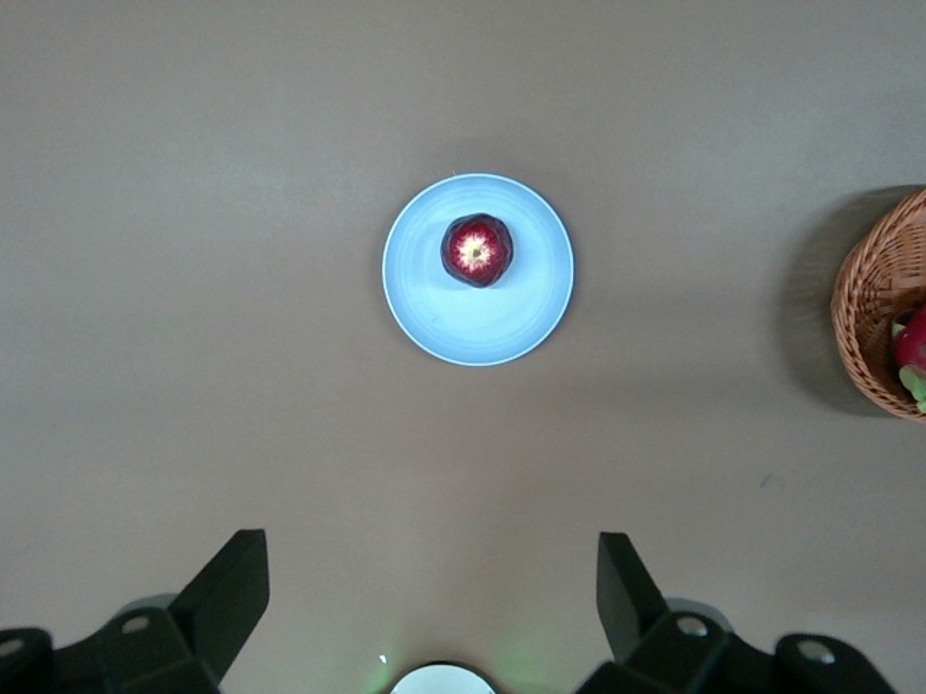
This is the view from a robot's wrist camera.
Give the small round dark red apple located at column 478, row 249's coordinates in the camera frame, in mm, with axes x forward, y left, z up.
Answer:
(520, -10, 96)
